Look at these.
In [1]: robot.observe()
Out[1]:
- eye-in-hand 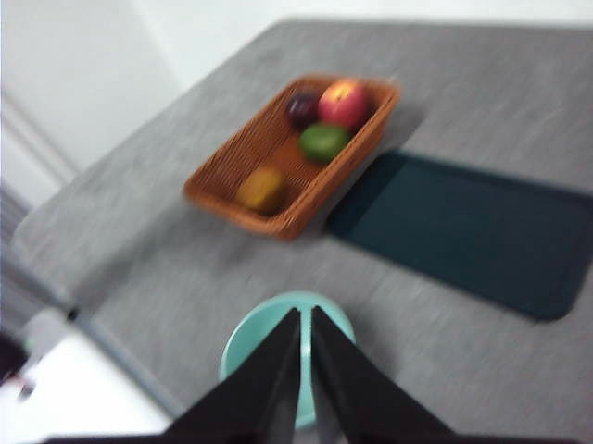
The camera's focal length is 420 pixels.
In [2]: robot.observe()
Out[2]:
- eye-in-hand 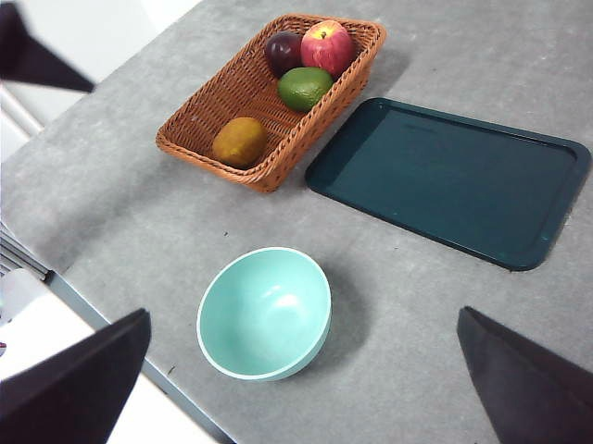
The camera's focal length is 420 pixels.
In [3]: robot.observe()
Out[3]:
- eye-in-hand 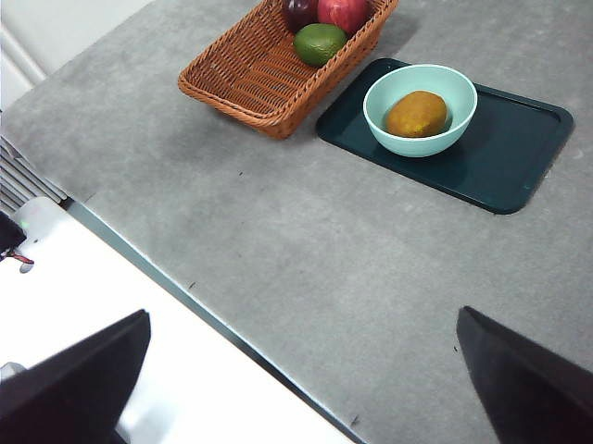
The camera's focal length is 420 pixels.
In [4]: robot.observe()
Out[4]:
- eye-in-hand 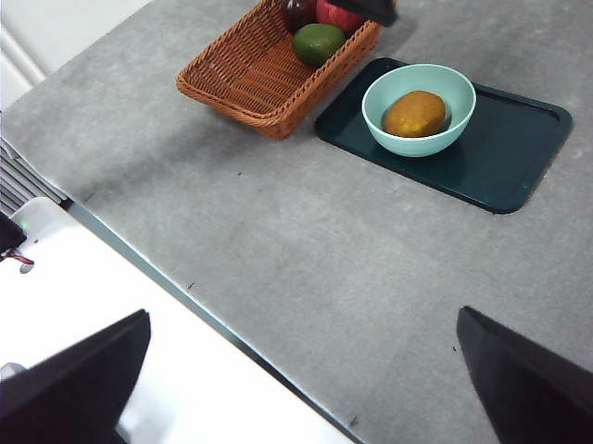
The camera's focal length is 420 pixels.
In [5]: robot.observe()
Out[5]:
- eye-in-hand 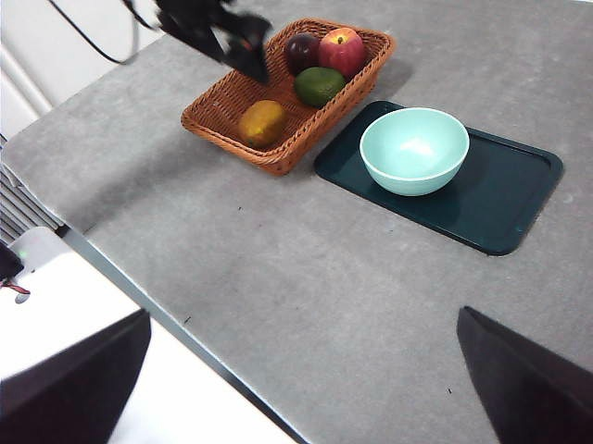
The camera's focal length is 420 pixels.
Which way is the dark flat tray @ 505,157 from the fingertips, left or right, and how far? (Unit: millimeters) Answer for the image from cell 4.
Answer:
Right: 220 mm.
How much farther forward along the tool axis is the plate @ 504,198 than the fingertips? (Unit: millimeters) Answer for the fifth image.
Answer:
345 mm.
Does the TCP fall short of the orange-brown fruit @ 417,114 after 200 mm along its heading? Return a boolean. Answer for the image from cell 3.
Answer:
True
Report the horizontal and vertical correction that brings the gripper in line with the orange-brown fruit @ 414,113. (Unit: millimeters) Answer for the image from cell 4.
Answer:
Right: 121 mm; up: 16 mm.
